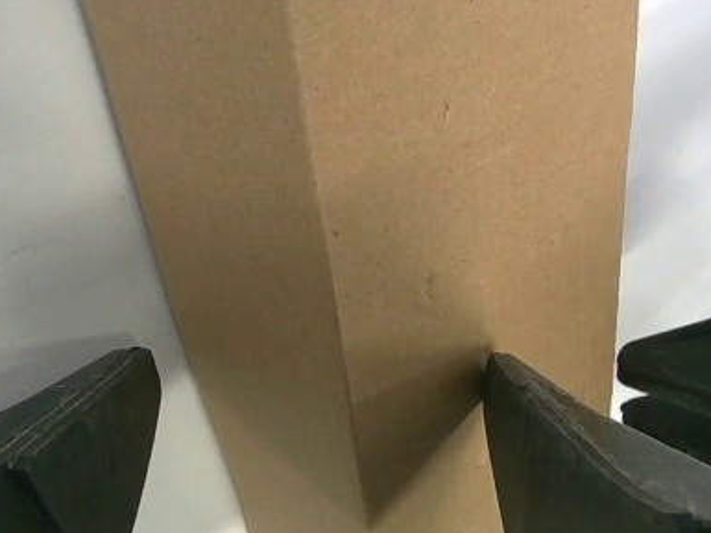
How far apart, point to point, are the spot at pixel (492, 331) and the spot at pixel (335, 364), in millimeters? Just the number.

40

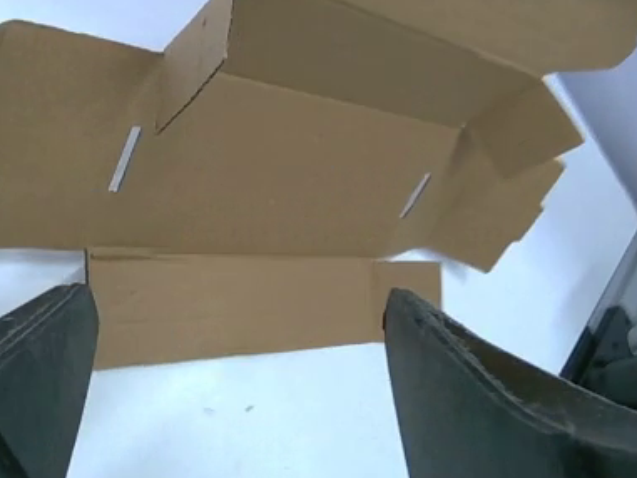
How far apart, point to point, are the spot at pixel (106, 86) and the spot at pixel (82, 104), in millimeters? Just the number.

10

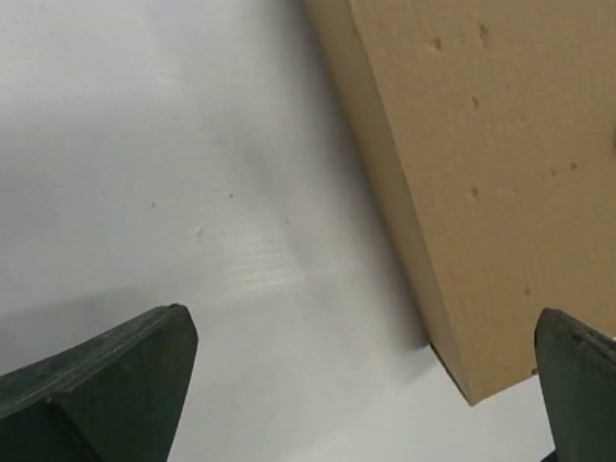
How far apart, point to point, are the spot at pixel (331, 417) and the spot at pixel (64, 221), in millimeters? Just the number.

137

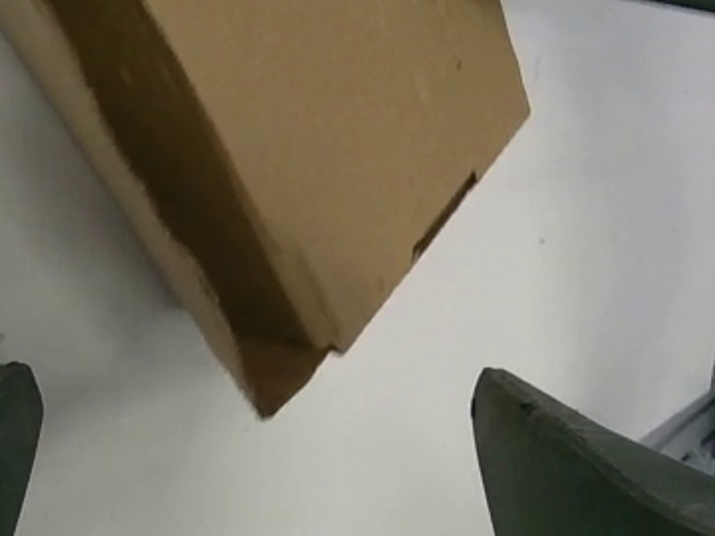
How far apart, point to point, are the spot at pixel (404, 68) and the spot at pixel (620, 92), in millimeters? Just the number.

247

